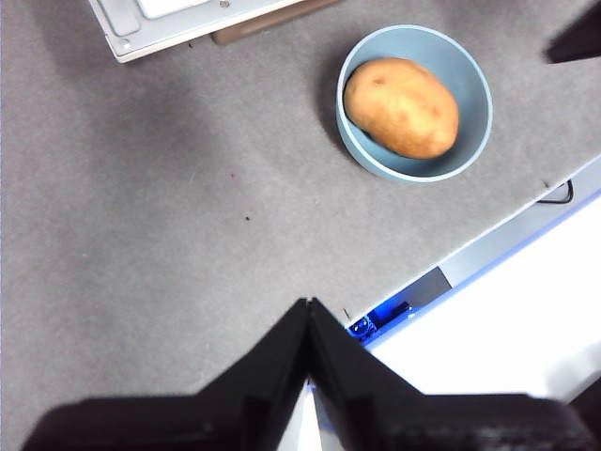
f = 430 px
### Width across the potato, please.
roughly 8.9 centimeters

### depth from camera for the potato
roughly 30.6 centimeters

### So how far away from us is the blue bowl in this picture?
roughly 33.4 centimeters

